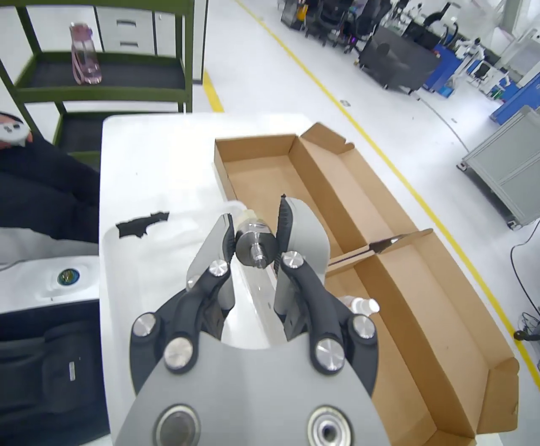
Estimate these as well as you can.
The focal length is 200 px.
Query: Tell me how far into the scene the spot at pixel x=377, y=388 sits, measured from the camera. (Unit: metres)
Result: About 0.308 m.
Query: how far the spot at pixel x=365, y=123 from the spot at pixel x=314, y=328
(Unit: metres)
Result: ~2.394 m
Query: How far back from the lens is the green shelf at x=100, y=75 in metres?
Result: Depth: 0.780 m.
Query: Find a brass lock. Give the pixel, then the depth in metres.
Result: I don't see a brass lock.
